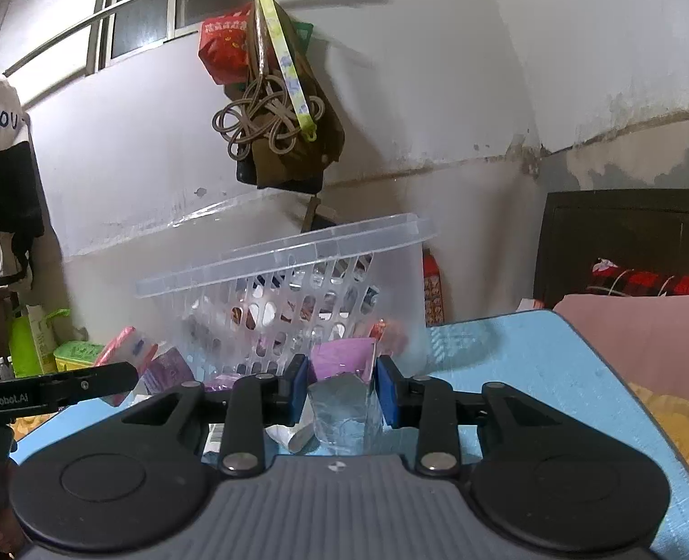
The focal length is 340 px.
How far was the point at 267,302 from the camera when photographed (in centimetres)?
26.2

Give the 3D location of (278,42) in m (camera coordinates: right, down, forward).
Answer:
(-0.159, -0.581, 0.665)

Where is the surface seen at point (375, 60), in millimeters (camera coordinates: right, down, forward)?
(106, -736, 956)

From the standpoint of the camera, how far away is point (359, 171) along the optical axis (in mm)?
1012

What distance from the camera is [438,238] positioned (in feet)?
3.496

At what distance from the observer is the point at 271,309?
264mm

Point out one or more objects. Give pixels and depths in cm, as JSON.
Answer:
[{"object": "green tub", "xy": [74, 356], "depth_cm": 86.2}]

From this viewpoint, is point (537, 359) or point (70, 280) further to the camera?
point (70, 280)

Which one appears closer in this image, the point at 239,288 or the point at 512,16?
the point at 239,288

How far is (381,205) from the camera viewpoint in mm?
1031

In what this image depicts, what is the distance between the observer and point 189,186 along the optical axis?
960mm

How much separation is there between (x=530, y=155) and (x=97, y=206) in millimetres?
1563

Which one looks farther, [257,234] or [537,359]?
[257,234]

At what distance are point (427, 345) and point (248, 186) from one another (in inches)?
34.10

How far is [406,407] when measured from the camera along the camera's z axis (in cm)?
9.5

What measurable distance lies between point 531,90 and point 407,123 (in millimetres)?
548

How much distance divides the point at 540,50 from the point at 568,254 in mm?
741

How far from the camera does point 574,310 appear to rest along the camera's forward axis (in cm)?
66.7
